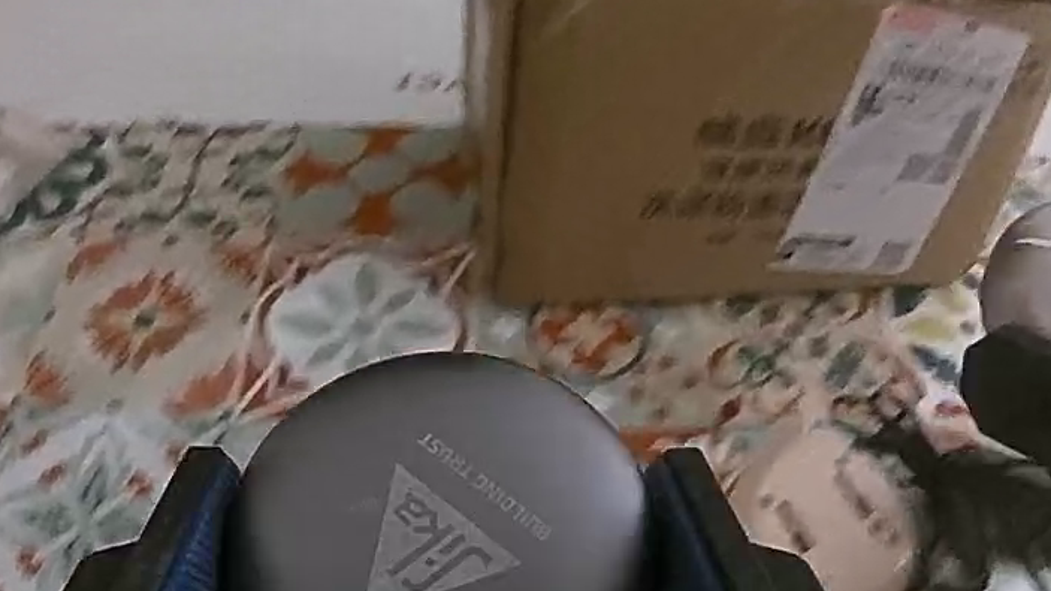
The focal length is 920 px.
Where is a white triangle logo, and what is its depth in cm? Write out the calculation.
Position in the image: (431, 552)
Opposite edges: (379, 540), (514, 567)
Apparent size = √((514 - 379)² + (567 - 540)²) = 138 px
Actual size ≈ 1.6 cm
Depth = focal length × actual size / apparent size = 920 × 1.6 / 138 = 10.7 cm
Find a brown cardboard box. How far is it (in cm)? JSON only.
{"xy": [679, 18], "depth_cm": 29.2}
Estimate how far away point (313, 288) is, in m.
0.390
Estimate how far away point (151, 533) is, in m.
0.096
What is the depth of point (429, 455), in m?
0.108
